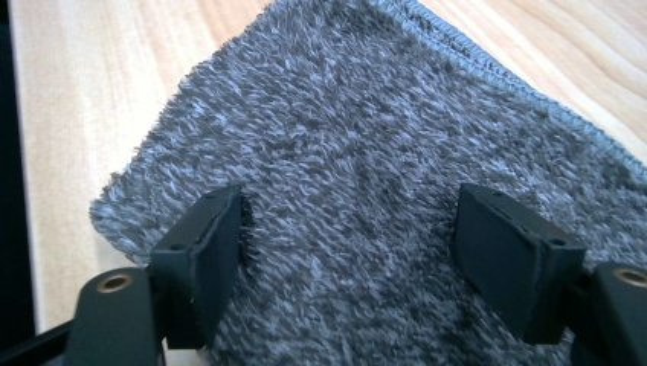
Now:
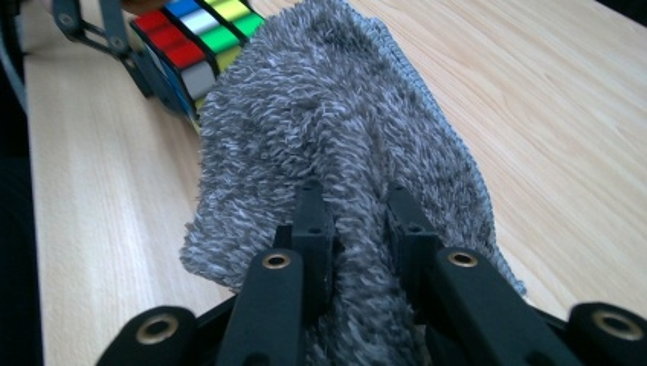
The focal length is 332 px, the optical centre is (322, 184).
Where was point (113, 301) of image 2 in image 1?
[113, 135]
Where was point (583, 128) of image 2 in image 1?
out of view
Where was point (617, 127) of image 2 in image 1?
out of view
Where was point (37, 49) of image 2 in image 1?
out of view
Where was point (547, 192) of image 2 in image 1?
out of view
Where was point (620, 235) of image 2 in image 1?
out of view
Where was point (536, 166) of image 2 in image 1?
out of view
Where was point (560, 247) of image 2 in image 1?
out of view
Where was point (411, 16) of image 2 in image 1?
out of view
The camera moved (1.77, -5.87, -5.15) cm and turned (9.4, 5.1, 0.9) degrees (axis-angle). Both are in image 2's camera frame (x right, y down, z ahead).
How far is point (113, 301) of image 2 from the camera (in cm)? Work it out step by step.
Same point in image 1: (113, 135)
Lens distortion: small
Corrected for the turn = (113, 135) rotated by (-9.4, -5.1, -0.9) degrees = (71, 192)
Shift in y = 192 - 301 = -109 px
Pixels from centre = 192 - 184 = 8 px
Depth = (focal length × move down - pixels from centre × move ahead) / shift = (332 × (-5.87) - 8 × (-5.15)) / (-109) = (-1948.84 - (-41.2)) / (-109) = -1907.64 / (-109) = 17.5 cm
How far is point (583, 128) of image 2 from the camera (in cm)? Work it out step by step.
Same point in image 1: out of view, so can't triangulate
Estimated depth ≈ 27.0 cm
